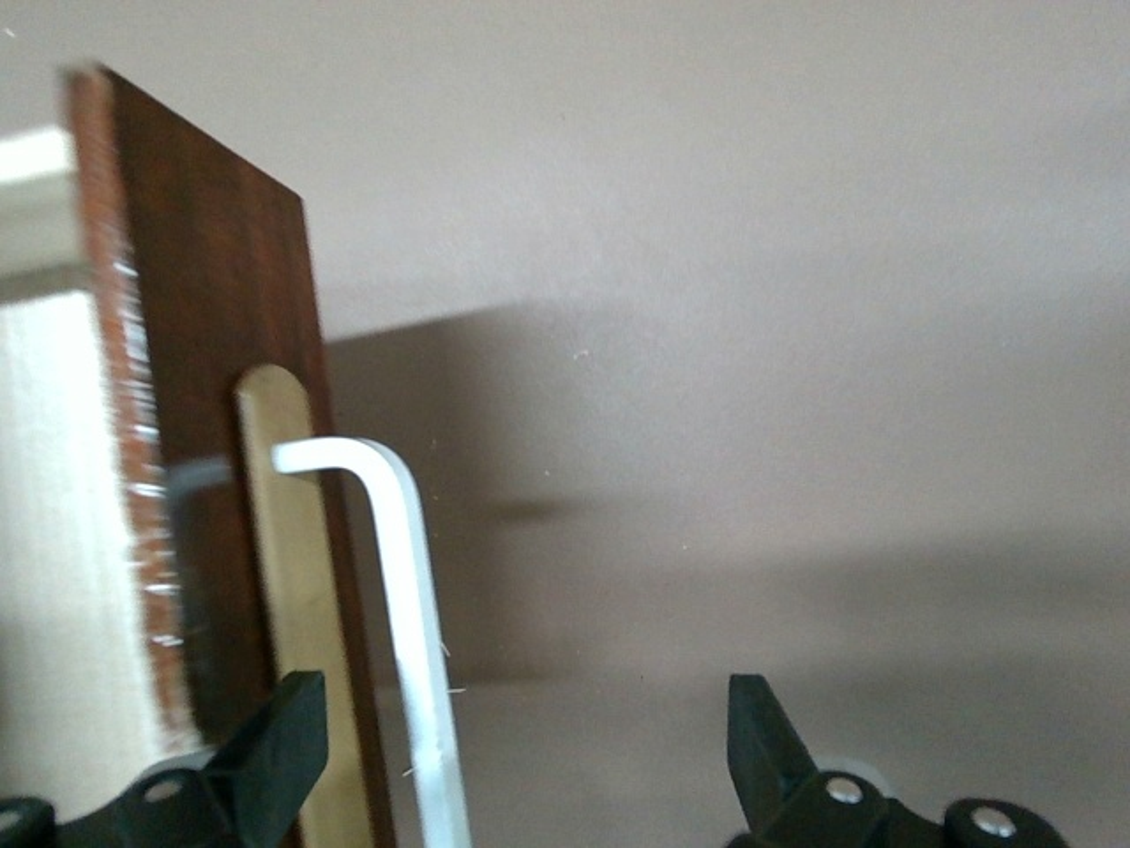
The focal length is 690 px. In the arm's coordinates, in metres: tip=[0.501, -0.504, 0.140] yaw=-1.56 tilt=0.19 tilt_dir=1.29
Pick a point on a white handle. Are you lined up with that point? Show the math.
White handle: at (415, 656)
Spot straight below the gripper: (607, 557)
Offset right in the picture ~ -0.024 m
Offset up in the picture ~ 0.011 m (as if seen from straight overhead; perspective puts the point's pixel below the landing spot)
Picture right, in the arm's axes = (cos(yaw), sin(yaw)) = (cos(-1.56), sin(-1.56)) = (0.011, -1.000)
Picture up, in the arm's axes = (-sin(yaw), cos(yaw)) = (1.000, 0.011)
Move = offset right * picture right + offset up * picture up = -0.024 * (0.011, -1.000) + 0.011 * (1.000, 0.011) = (0.011, 0.024) m
Goal = tip + move = (0.501, -0.504) + (0.011, 0.024) = (0.512, -0.480) m
Length of the move = sqrt(0.011**2 + 0.024**2) = 0.026 m
Lined up (within 0.02 m)? 0.026 >= 0.02, so no
